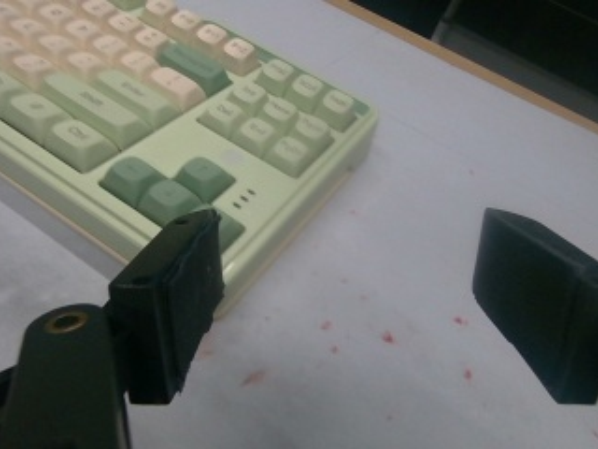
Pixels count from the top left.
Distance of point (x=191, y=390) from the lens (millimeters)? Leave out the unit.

137

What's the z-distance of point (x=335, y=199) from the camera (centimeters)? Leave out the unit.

21.9

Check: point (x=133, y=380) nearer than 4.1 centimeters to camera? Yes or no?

No.

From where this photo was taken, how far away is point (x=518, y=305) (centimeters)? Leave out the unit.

8.2

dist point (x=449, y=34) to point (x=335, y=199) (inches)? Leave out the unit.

61.6

